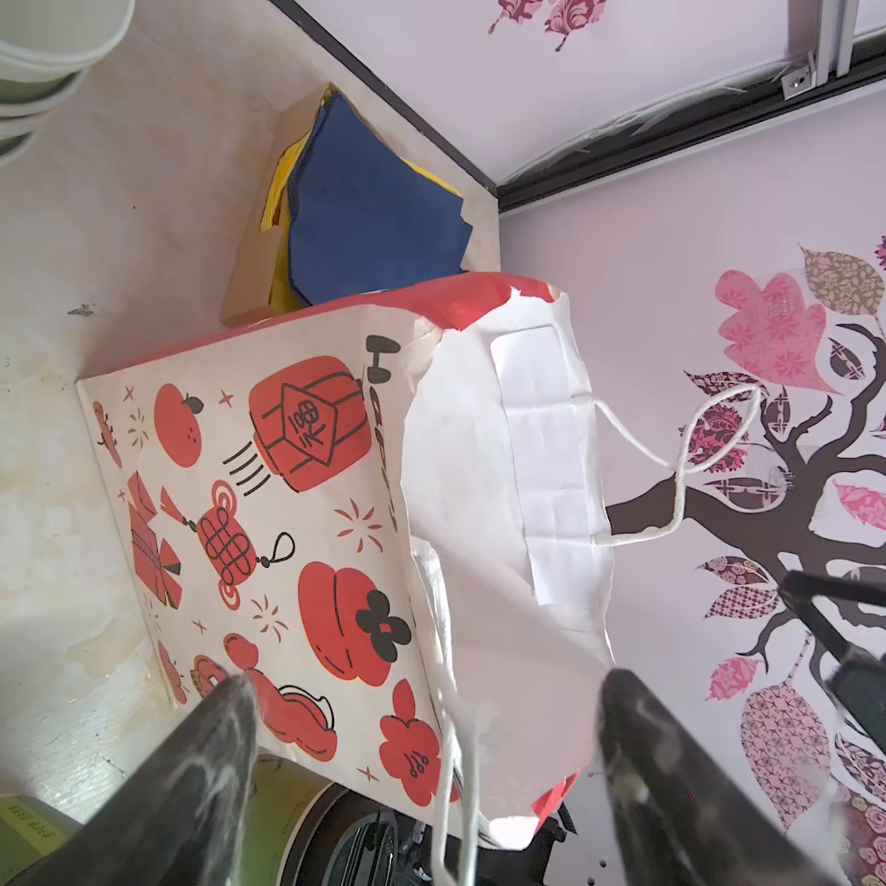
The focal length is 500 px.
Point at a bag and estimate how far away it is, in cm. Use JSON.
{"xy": [368, 548], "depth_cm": 19.6}
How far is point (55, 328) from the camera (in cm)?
29.1
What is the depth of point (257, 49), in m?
0.42
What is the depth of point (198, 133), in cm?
37.4
